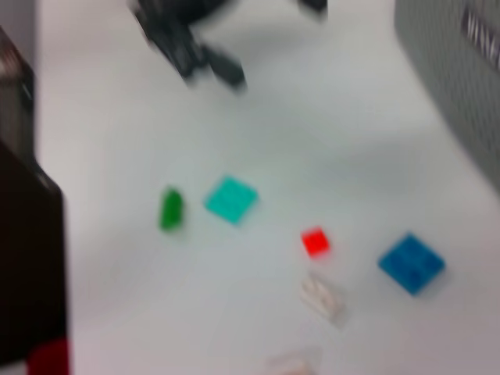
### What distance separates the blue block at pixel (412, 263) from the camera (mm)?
312 mm

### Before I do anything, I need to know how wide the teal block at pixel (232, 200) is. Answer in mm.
32 mm

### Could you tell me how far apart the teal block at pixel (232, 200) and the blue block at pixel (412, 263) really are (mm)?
135 mm

